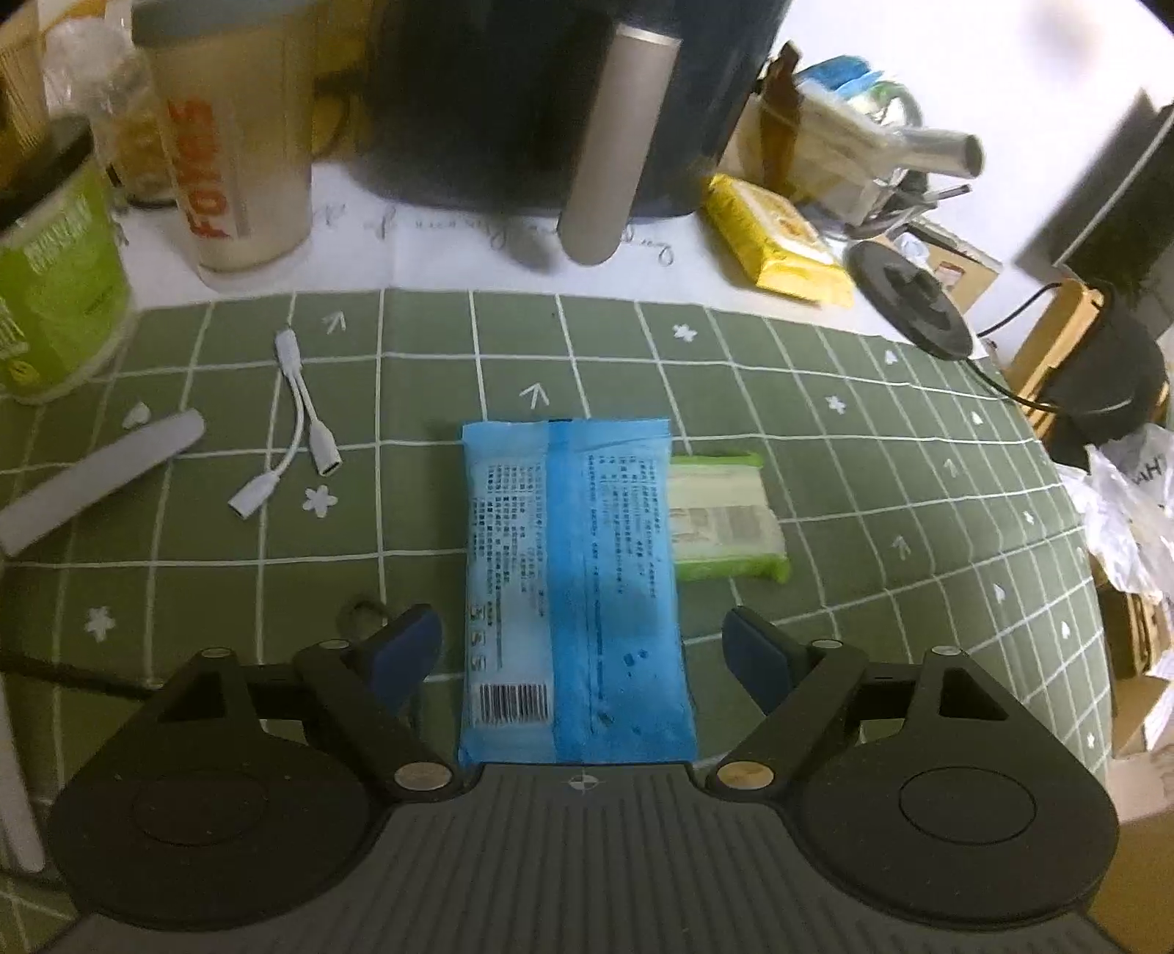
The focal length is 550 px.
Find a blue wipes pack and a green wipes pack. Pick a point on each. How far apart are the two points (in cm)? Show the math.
Blue wipes pack: pixel (577, 580), depth ≈ 18.1 cm
Green wipes pack: pixel (727, 516), depth ≈ 22.1 cm
Offset in the image plane ≈ 6.5 cm
Depth offset = 22.1 − 18.1 = 4.0 cm
Distance = √(offset in the image plane² + depth offset²) = √(6.5² + 4.0²) = 7.6 cm
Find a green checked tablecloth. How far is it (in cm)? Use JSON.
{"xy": [219, 529], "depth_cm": 17.7}
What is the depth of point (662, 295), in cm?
31.5
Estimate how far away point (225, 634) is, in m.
0.160
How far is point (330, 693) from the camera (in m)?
0.078
